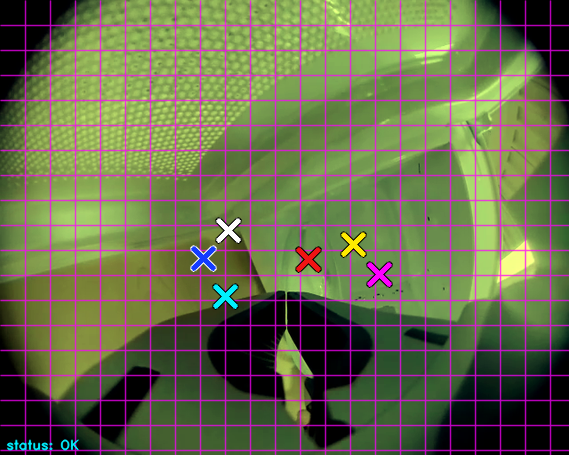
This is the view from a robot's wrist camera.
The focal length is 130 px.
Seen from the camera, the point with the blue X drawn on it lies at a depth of one hundred twenty-four millimetres.
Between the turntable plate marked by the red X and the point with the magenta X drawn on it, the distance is two hundred fifty-three millimetres.
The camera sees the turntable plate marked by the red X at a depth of two hundred seventeen millimetres.
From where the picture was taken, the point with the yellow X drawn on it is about three hundred thirty-four millimetres away.
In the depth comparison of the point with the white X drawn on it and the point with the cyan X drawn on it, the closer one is the point with the cyan X drawn on it.
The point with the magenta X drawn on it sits three hundred fifteen millimetres from the camera.
